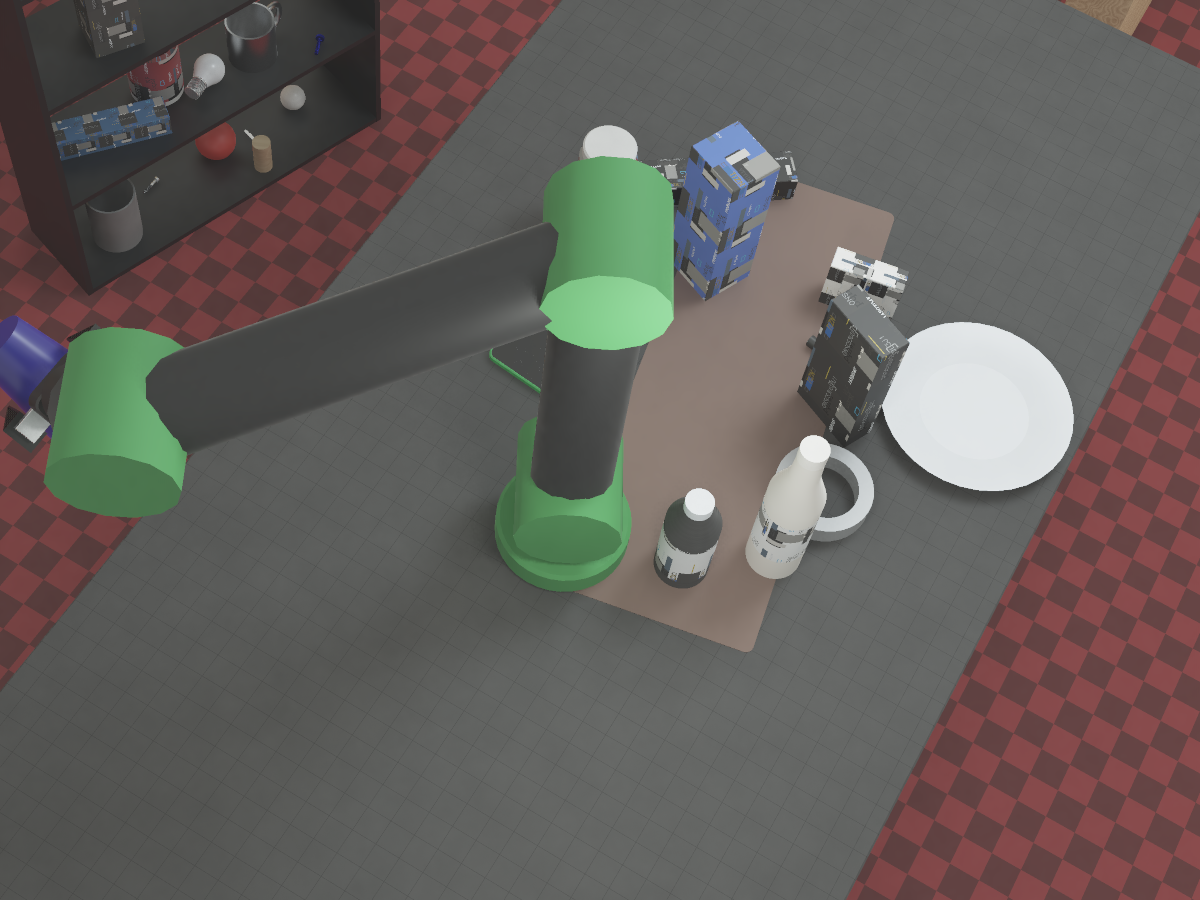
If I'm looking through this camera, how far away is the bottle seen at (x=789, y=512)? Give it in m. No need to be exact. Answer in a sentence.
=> The estimated depth of the bottle seen at (x=789, y=512) from the camera is 1.9 metres.
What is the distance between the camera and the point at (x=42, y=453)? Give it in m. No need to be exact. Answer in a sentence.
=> The camera is separated from the point at (x=42, y=453) by 2.9 metres.
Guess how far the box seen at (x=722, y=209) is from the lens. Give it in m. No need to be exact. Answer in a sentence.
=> In camera coordinates, the box seen at (x=722, y=209) has a depth of 2.0 metres.
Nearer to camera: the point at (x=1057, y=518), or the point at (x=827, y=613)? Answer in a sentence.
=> Weighing the point at (x=1057, y=518) against the point at (x=827, y=613) for camera distance, the nearer is the point at (x=827, y=613).
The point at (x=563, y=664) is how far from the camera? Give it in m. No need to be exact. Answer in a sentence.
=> From the viewpoint of this photo, the point at (x=563, y=664) is 1.9 metres away.
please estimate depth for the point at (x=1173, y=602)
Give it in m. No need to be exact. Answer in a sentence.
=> The distance from the camera to the point at (x=1173, y=602) is 2.9 metres.
